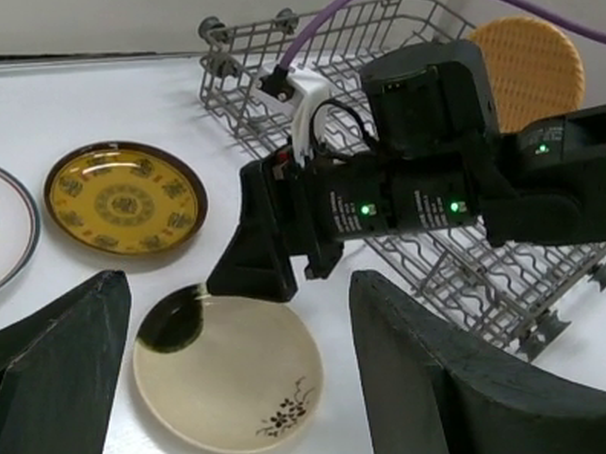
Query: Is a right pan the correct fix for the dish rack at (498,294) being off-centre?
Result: yes
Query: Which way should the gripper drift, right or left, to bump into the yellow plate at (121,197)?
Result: left
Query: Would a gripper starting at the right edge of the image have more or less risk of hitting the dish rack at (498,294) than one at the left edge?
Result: more
